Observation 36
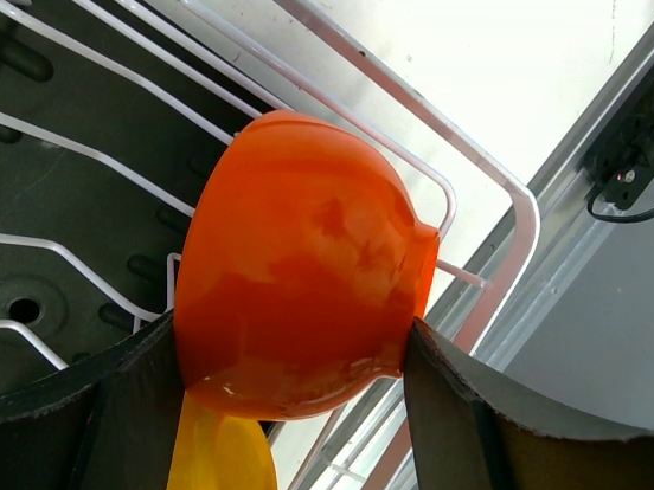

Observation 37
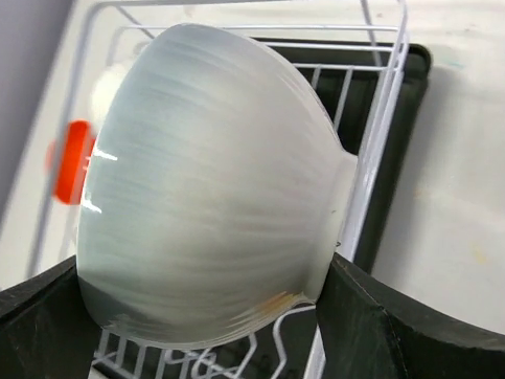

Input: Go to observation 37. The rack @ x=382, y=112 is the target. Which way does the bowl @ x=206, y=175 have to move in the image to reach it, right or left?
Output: right
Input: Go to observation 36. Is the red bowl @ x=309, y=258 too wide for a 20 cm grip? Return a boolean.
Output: false
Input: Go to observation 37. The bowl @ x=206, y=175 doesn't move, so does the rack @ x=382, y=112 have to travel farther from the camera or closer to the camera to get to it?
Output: closer
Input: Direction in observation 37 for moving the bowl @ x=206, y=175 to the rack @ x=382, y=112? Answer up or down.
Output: up
